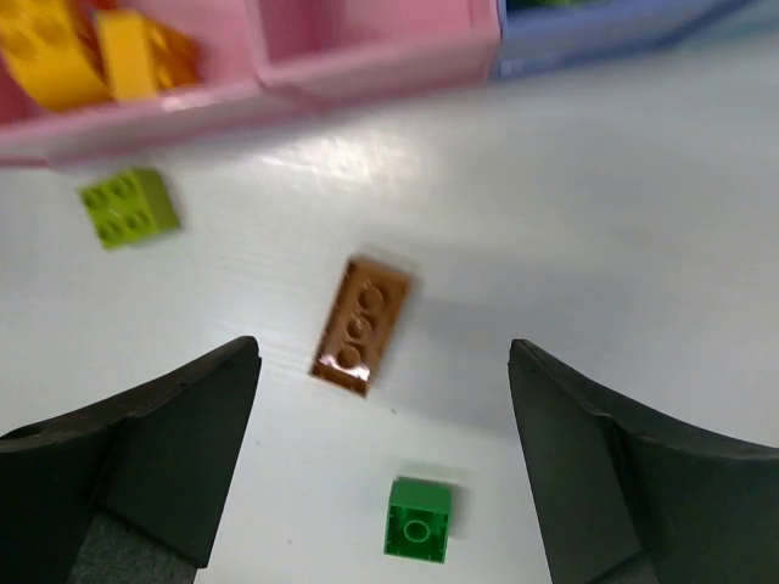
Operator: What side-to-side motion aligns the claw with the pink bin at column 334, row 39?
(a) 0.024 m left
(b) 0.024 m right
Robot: a
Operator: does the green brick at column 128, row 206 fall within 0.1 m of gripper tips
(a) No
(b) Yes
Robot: a
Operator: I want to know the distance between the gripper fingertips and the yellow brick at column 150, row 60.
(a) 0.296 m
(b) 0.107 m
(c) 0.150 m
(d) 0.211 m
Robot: c
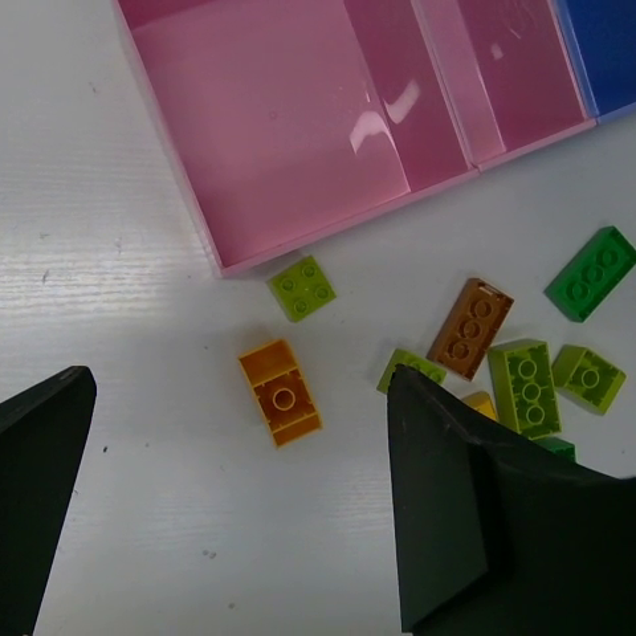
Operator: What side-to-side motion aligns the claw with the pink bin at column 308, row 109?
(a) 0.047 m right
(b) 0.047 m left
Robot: a
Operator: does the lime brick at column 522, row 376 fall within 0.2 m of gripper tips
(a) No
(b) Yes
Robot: a
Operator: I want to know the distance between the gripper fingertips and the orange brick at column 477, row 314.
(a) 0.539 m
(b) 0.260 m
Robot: b
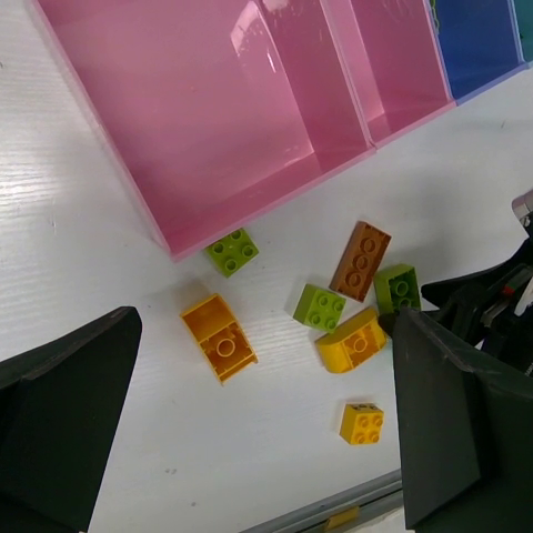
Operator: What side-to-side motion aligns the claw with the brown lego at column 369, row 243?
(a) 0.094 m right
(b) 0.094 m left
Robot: a
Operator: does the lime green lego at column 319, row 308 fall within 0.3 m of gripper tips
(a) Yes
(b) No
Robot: a
